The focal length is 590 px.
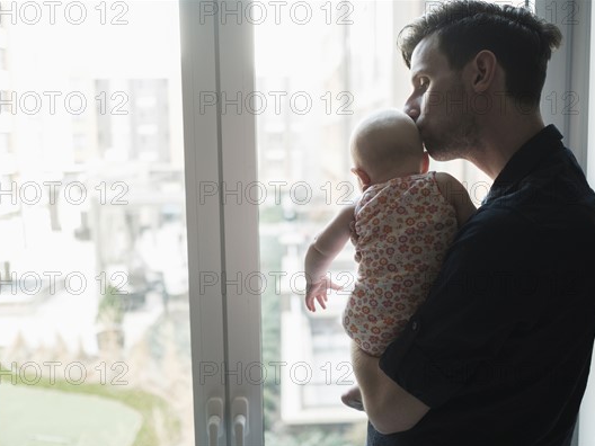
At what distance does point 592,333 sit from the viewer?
109cm

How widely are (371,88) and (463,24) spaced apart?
351 millimetres

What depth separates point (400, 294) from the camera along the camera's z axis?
3.53 feet

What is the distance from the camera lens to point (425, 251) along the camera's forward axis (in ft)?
3.53

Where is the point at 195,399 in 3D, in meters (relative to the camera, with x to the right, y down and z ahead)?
(-0.25, 0.44, 1.47)

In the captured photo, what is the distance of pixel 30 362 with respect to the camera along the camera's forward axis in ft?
4.85

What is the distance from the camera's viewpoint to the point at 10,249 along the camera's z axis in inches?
56.9

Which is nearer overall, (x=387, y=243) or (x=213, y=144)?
(x=387, y=243)

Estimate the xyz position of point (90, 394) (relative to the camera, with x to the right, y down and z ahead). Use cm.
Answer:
(-52, 43, 149)

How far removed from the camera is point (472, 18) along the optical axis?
1133 mm

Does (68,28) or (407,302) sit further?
(68,28)

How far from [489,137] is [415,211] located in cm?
22

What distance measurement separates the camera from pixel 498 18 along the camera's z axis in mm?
1127

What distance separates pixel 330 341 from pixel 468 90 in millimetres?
726

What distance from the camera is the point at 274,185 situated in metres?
1.44

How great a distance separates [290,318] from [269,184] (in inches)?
13.6

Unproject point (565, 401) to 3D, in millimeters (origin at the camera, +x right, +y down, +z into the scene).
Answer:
(492, 328, 1076)

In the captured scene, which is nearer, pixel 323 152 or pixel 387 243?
pixel 387 243

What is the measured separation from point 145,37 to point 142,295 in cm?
62

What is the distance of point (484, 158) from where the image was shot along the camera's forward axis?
3.88ft

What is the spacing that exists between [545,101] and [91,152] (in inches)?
43.7
